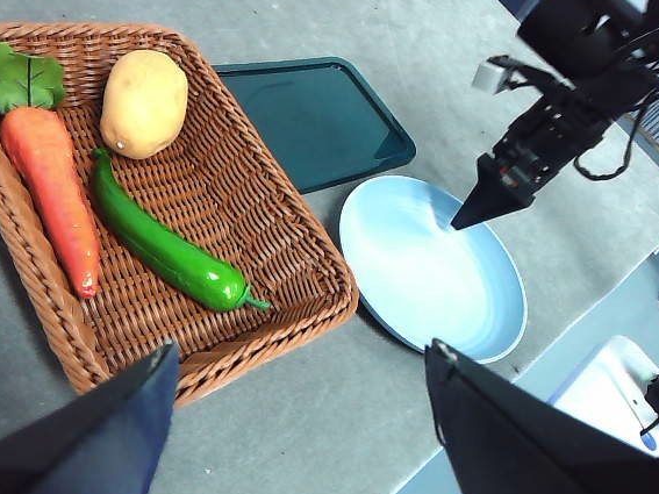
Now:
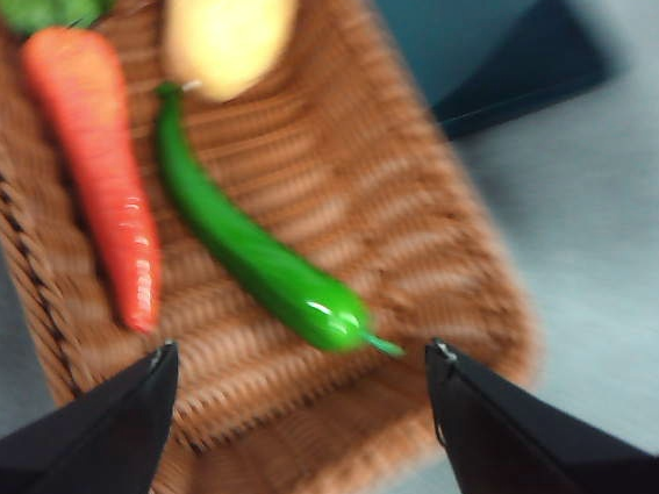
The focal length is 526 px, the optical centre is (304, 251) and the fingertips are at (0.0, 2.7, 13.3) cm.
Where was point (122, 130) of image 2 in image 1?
[73, 171]
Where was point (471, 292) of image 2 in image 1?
[312, 269]
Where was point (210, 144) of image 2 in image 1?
[134, 188]
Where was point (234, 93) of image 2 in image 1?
[149, 153]
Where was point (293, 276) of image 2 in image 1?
[195, 258]
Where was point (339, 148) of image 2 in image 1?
[224, 189]
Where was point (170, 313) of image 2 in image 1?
[105, 295]
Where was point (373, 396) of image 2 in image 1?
[250, 336]
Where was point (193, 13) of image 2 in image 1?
[122, 98]
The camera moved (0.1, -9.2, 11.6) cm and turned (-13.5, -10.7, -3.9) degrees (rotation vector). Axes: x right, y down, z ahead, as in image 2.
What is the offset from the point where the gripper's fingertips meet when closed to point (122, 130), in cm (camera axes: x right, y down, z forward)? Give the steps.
Match in image 1: (73, 171)
Lens distortion: small
Without the rotation = (73, 171) rotated by (13.5, 10.7, 3.9) degrees = (182, 33)
Parallax in y = 33 - 130 = -97 px
Pixels from centre = 33 - 251 = -218 px
Depth = (focal length × move down - pixels from centre × move ahead) / parallax = (526 × (-9.2) - (-218) × 11.6) / (-97) = (-4839.2 - (-2528.8)) / (-97) = -2310.4 / (-97) = 23.8 cm
Right of the camera ≈ -8.1 cm
Down from the camera ≈ -5.4 cm
From the fingertips = (right, down, depth) - fingertips = (-8.1, -5.4, 23.8) - (0.0, 2.7, 13.3) = (-8.1, -8.1, 10.5) cm
Between the fingers? no
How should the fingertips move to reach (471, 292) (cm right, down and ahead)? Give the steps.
Match in image 1: (312, 269)
Lens distortion: small
Without the rotation = (312, 269) rotated by (13.5, 10.7, 3.9) degrees = (416, 146)
Parallax in y = 146 - 292 = -146 px
Pixels from centre = 146 - 251 = -105 px
Depth = (focal length × move down - pixels from centre × move ahead) / parallax = (526 × (-9.2) - (-105) × 11.6) / (-146) = (-4839.2 - (-1218)) / (-146) = -3621.2 / (-146) = 24.8 cm
Right of the camera = (x - centre x) × depth / focal length = (471 - 304) × 24.8 / 526 = 7.9 cm
Down from the camera = (y - centre y) × depth / focal length = (292 - 251) × 24.8 / 526 = 1.9 cm
From the fingertips = (right, down, depth) - fingertips = (7.9, 1.9, 24.8) - (0.0, 2.7, 13.3) = (7.9, -0.8, 11.5) cm
Between the fingers? no
